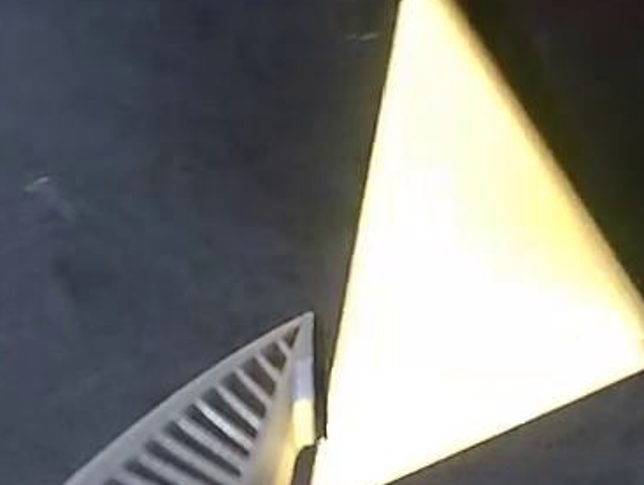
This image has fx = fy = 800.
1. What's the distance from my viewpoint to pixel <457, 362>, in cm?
Estimated at 13.4 cm.
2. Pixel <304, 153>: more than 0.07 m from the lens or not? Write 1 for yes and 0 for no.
1
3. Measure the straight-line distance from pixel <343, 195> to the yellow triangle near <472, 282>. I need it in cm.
That's roughly 3.1 cm.
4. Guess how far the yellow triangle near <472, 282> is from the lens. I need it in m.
Around 0.129 m.
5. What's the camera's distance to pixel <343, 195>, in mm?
It's 145 mm away.
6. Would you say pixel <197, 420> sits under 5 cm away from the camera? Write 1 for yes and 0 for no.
0
